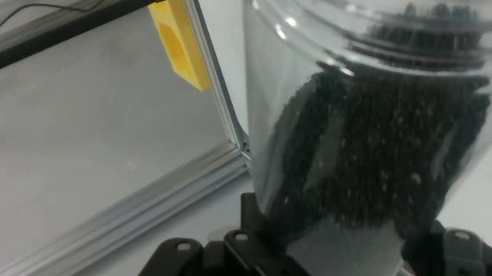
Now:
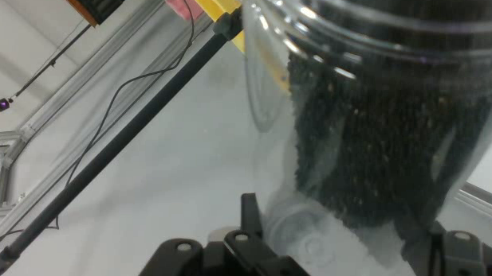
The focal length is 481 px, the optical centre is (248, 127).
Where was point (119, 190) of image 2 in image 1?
out of view
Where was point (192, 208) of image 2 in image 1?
[44, 170]
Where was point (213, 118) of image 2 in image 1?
[97, 89]
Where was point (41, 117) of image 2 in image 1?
out of view
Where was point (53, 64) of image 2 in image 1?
out of view
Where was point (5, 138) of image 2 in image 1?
out of view
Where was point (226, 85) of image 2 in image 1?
[120, 62]
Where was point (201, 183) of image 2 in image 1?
[63, 148]
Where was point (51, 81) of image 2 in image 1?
out of view
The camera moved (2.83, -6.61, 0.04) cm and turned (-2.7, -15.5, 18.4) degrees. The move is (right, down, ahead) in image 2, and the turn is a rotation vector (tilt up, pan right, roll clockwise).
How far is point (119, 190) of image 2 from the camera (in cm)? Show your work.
Match in image 1: out of view, so can't triangulate
Estimated depth ≈ 150.2 cm
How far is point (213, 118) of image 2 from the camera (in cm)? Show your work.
Match in image 1: (97, 89)
Lens distortion: small
Corrected for the turn = (97, 89) rotated by (2.7, 15.5, -18.4) degrees = (222, 96)
Shift in y = 96 - 118 = -22 px
Pixels from centre = 96 - 127 = -31 px
Depth = (focal length * move down - pixels from centre * move ahead) / shift = (481 * (-6.61) - (-31) * 0.04) / (-22) = (-3179.41 - (-1.24)) / (-22) = -3178.17 / (-22) = 144.5 cm
